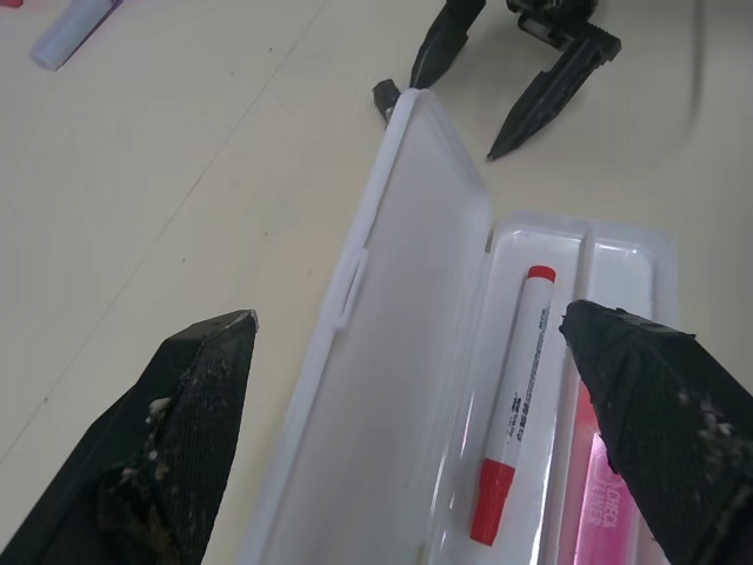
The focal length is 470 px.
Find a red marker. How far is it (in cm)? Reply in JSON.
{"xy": [519, 376], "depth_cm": 19.9}
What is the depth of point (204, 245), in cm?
28.0
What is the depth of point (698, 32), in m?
0.270
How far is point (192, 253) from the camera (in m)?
0.278
